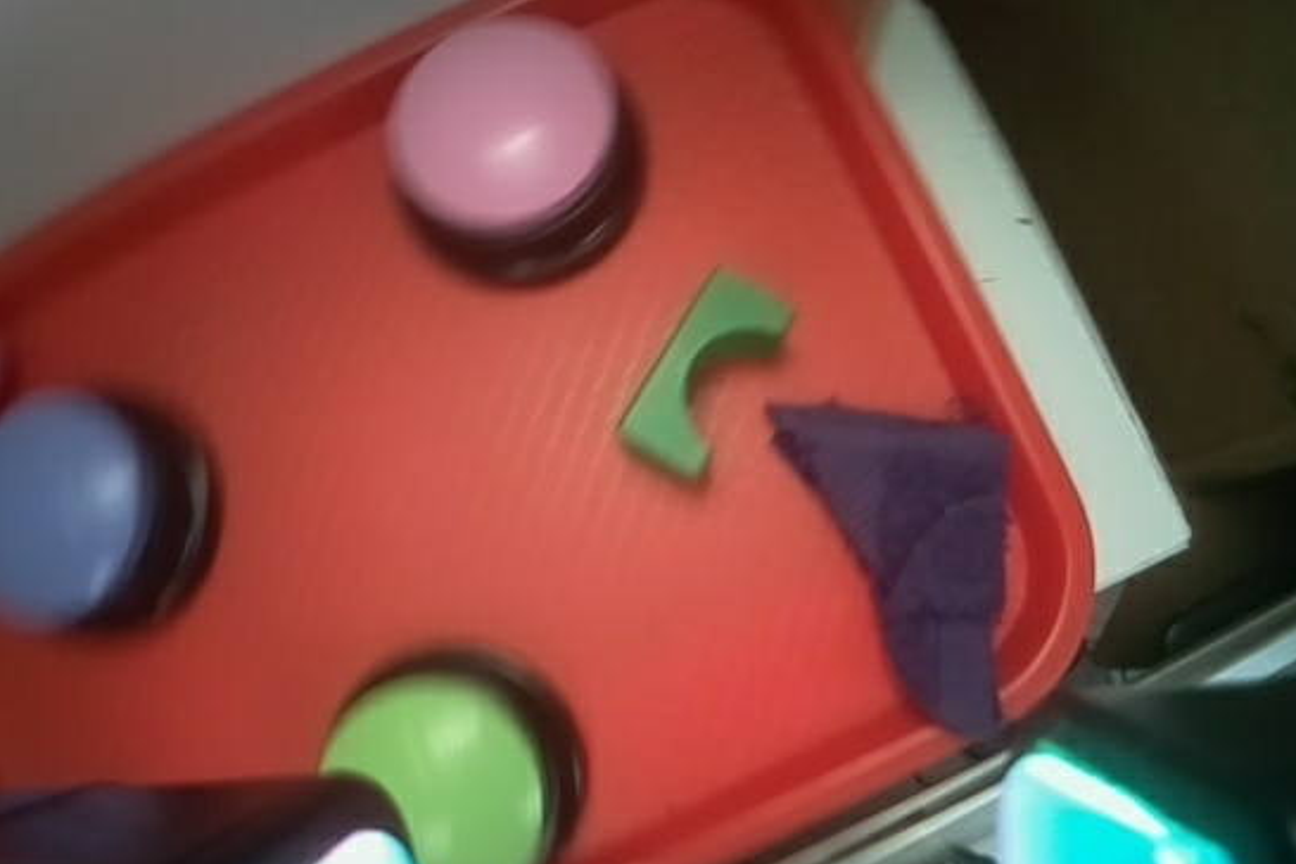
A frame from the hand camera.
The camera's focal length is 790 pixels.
the lavender-blue button seen at column 77, row 487 depth from viewpoint:
0.235 m
object width the pink button seen at column 504, row 115:
0.075 m
